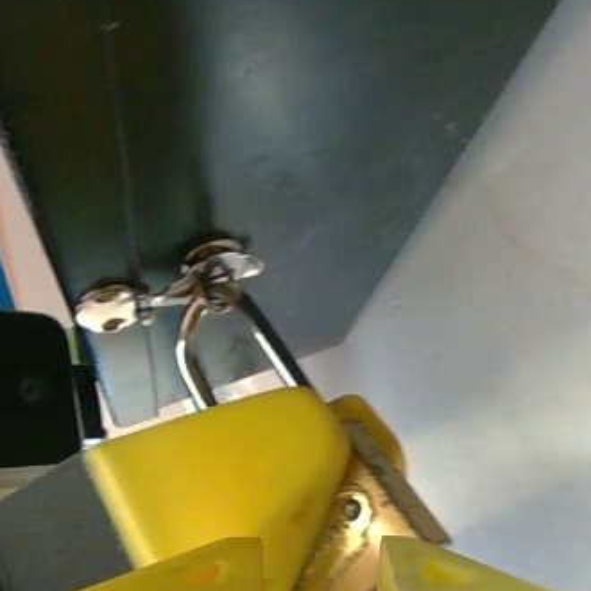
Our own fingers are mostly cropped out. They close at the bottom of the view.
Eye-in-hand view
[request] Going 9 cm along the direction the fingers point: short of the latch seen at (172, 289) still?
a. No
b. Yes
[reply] a. No
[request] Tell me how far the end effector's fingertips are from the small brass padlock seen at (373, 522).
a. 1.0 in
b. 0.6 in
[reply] b. 0.6 in
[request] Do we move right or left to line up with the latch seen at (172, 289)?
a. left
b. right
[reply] a. left
